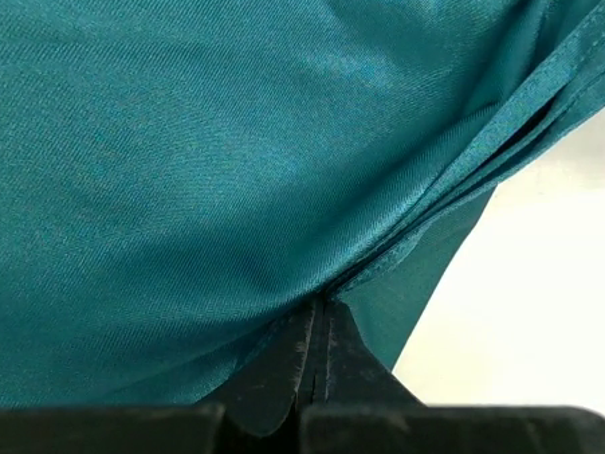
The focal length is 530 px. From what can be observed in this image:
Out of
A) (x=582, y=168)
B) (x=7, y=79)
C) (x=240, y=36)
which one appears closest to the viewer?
(x=7, y=79)

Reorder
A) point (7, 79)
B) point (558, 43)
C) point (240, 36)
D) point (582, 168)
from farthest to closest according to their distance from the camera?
point (582, 168) > point (558, 43) > point (240, 36) > point (7, 79)

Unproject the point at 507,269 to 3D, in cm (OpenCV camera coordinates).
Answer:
(8.2, 1.7, 20.2)

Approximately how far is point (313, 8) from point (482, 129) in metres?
0.058

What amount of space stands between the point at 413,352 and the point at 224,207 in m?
0.095

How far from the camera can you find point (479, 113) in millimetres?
154

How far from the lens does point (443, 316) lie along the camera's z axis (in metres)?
0.190

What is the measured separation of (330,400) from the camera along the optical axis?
76mm

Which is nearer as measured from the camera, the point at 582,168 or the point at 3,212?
the point at 3,212

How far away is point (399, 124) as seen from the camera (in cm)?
15.1

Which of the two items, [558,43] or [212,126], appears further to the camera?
[558,43]

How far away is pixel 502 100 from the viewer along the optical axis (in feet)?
0.507

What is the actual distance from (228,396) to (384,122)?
9.4 cm

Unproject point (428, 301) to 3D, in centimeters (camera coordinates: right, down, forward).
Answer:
(4.2, 2.5, 17.3)

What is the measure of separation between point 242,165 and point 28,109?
0.046 m

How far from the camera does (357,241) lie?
13.9cm

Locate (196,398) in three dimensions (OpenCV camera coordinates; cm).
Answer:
(-2.8, 4.6, 14.2)

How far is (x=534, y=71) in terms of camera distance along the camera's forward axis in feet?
0.483

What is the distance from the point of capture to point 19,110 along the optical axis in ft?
0.353

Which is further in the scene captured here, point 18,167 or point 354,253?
point 354,253

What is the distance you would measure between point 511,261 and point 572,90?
7.3 cm

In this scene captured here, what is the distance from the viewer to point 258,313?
0.136 meters

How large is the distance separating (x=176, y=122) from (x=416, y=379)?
126 millimetres
